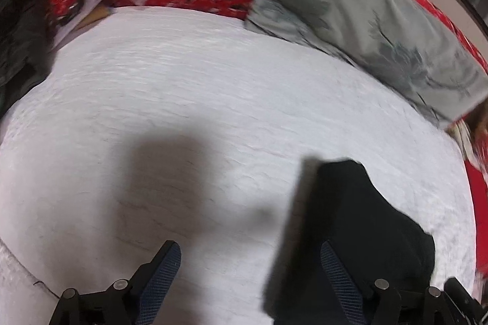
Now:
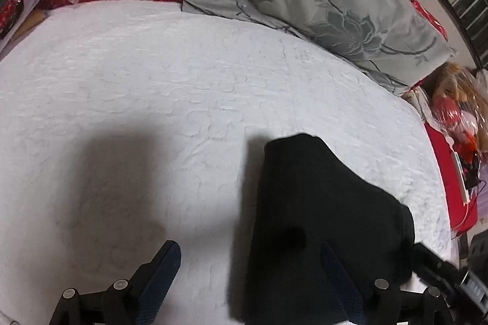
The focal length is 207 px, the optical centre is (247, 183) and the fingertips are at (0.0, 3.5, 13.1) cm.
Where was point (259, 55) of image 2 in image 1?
[316, 81]
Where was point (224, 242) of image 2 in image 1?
[271, 242]
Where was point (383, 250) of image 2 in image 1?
[403, 273]
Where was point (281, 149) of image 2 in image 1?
[328, 171]
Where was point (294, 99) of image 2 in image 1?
[345, 127]
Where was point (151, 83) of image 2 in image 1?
[218, 95]
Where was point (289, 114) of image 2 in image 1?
[339, 140]
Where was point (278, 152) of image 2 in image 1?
[325, 173]
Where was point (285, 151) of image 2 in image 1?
[331, 173]
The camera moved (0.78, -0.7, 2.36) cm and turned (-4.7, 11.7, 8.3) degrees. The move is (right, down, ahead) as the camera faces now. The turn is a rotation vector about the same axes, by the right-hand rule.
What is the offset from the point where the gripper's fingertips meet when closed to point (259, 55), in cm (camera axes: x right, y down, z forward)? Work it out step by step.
In image 1: (316, 81)
Lens distortion: too large to triangulate
Depth by eye ≈ 25.3 cm
Right of the camera ≈ 1.7 cm
Down from the camera ≈ -18.2 cm
Offset = (right, down, depth) - fingertips = (1.7, -18.2, 25.3) - (0.0, 3.5, 13.1) = (1.7, -21.7, 12.2) cm
Between the fingers? no
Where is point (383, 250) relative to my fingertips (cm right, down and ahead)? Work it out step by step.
In image 1: (403, 273)
Lens distortion: too large to triangulate
Depth by eye ≈ 17.8 cm
Right of the camera ≈ 14.6 cm
Down from the camera ≈ 7.3 cm
Offset = (right, down, depth) - fingertips = (14.6, 7.3, 17.8) - (0.0, 3.5, 13.1) = (14.6, 3.8, 4.7) cm
Between the fingers? no
